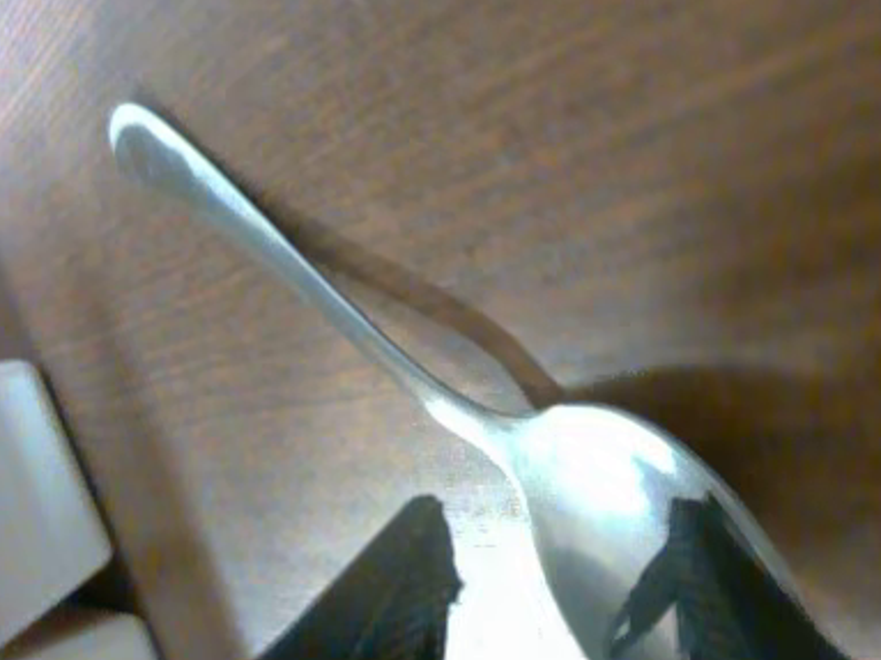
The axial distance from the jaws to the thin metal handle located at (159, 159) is 3.7in.
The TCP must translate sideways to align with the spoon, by 0.3in right.
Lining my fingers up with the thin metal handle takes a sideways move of 3.6in left.
